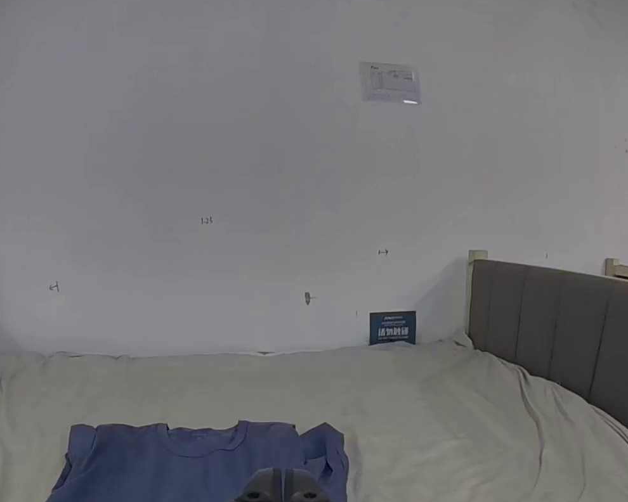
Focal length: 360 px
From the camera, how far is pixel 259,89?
about 1213 mm
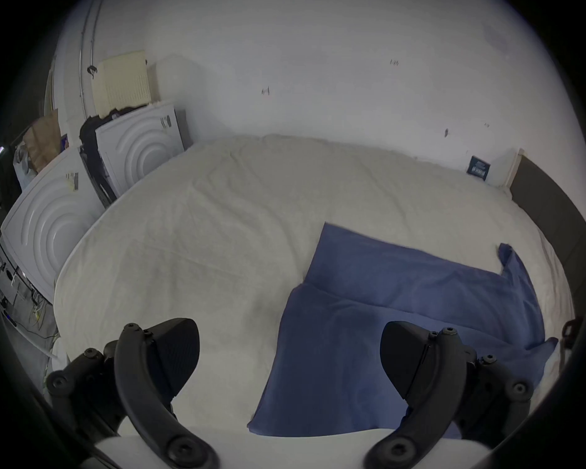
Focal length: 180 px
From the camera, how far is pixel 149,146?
about 689 mm
